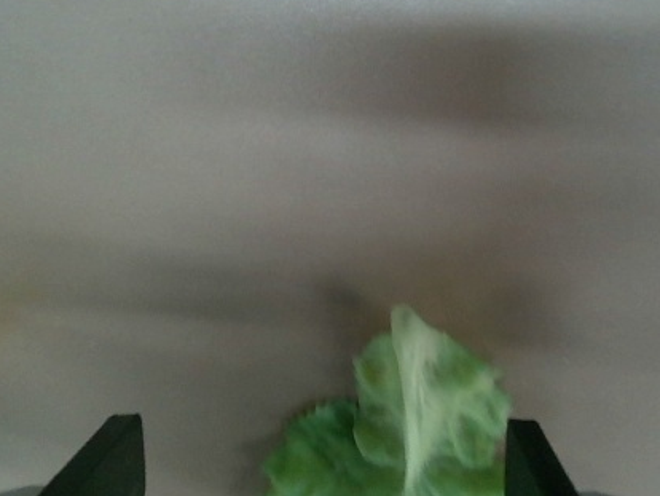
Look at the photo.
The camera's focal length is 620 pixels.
Q1. Tell me the distance between the camera and the surface at (x=262, y=393).
A) 0.27 m
B) 0.51 m
A1. A)

Q2. Which lies at the greater depth: the surface at (x=208, y=396) or the surface at (x=550, y=163)?
A) the surface at (x=208, y=396)
B) the surface at (x=550, y=163)
A2. A)

Q3. What is the distance between the camera and the surface at (x=284, y=283)?
A) 0.94 m
B) 0.24 m
C) 0.48 m
D) 0.13 m
A3. B)

Q4. How much more depth does the surface at (x=214, y=236) have than the surface at (x=649, y=26)? Use meters. No need to be exact.
A4. 0.06 m

Q5. Estimate the distance between the camera and the surface at (x=413, y=241).
A) 0.23 m
B) 0.60 m
C) 0.14 m
D) 0.37 m
A5. A)

Q6. Distance, the surface at (x=649, y=26) to the surface at (x=262, y=393)?
A) 0.20 m
B) 0.13 m
A6. A)

